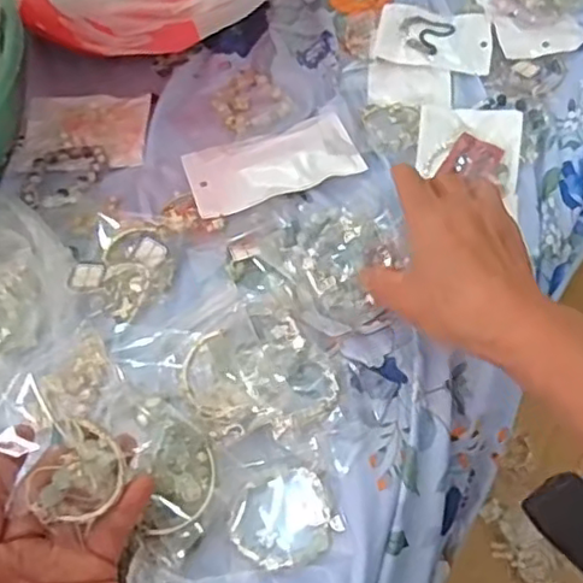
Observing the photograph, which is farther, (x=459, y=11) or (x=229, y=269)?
(x=459, y=11)

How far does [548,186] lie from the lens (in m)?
0.52

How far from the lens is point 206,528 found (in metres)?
0.40

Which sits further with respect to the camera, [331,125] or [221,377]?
[331,125]

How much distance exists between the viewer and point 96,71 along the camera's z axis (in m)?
0.62

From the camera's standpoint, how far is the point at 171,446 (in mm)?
424

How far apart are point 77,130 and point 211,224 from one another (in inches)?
6.12

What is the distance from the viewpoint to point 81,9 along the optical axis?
437 mm

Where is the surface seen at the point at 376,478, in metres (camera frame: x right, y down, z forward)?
(0.049, 0.108, 0.409)

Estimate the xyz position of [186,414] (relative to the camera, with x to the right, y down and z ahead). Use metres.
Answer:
(-0.062, 0.074, 0.430)

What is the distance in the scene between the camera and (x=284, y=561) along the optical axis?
38.6cm

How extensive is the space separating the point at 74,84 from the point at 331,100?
0.22m

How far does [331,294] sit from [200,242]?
0.341 ft

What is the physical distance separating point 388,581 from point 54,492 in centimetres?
18.5

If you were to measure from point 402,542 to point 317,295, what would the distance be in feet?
0.54

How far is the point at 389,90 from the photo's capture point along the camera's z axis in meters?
0.58

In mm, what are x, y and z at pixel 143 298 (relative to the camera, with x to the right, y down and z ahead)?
(-98, 4, 485)

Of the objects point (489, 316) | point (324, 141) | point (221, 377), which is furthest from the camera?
point (324, 141)

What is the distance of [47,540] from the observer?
373 millimetres

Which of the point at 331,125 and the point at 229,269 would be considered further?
the point at 331,125

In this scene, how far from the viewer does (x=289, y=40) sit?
626 mm

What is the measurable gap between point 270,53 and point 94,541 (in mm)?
421

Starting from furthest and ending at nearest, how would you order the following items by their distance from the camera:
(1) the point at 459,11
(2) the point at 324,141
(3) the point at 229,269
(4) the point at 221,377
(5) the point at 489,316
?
(1) the point at 459,11
(2) the point at 324,141
(3) the point at 229,269
(4) the point at 221,377
(5) the point at 489,316
